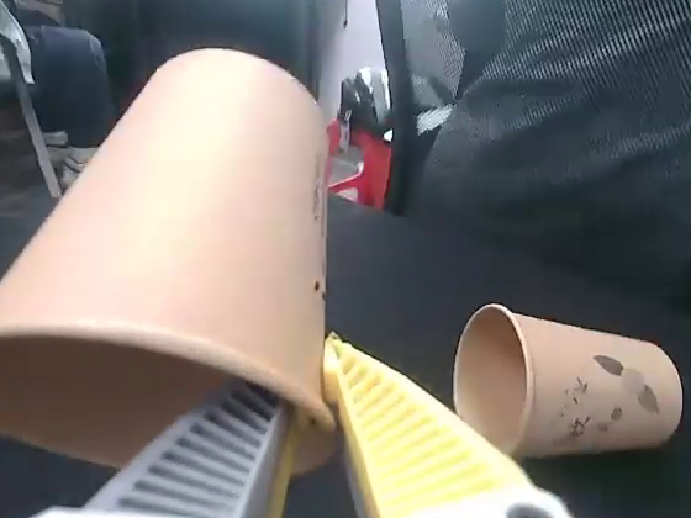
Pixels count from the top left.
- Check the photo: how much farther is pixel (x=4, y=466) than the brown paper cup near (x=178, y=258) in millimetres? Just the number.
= 155
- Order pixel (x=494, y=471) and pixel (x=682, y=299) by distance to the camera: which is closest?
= pixel (x=494, y=471)
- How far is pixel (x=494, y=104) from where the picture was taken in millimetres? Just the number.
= 576
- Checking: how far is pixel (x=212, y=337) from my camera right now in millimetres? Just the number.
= 93
